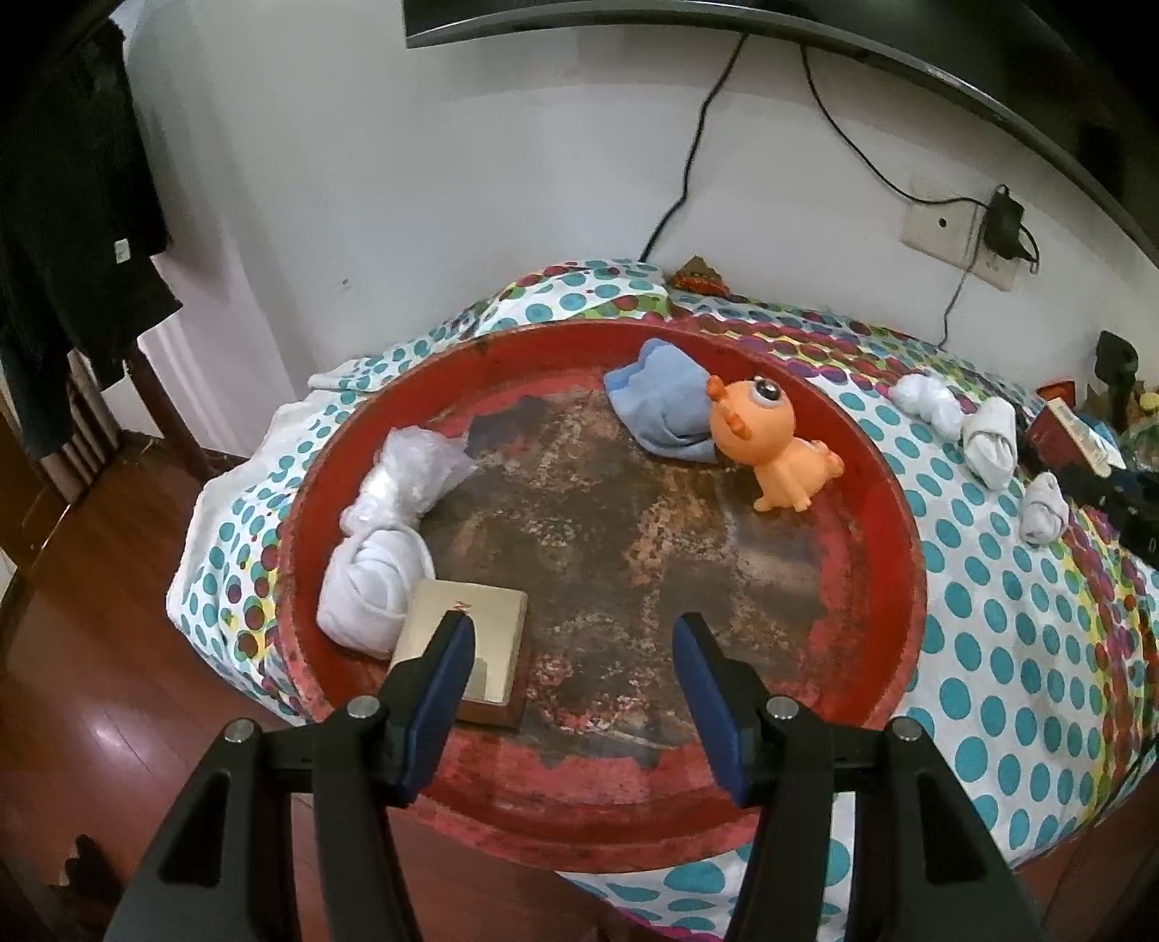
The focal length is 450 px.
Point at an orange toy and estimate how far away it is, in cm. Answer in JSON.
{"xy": [750, 420], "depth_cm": 19.6}
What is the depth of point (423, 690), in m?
0.081
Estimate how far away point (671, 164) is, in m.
0.355
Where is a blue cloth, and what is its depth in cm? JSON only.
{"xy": [658, 393], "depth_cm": 25.4}
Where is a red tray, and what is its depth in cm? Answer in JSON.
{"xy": [613, 538], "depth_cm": 22.7}
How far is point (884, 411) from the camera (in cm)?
29.9
